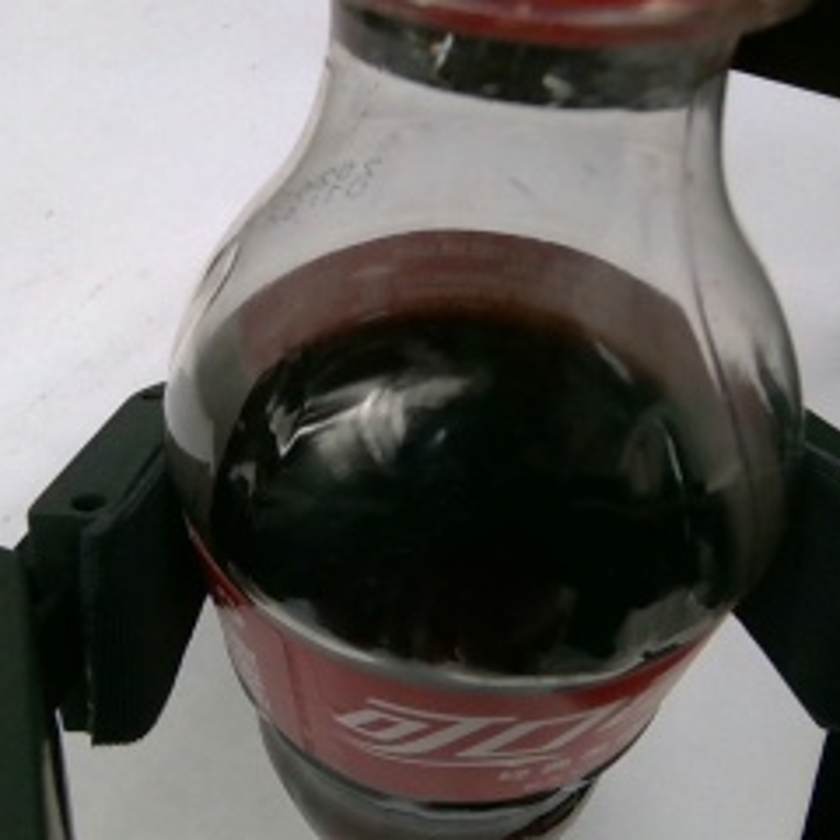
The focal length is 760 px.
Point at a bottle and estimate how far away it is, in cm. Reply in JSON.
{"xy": [484, 397], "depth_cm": 6.7}
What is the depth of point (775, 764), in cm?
18.6
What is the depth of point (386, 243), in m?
0.07
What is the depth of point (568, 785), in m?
0.09
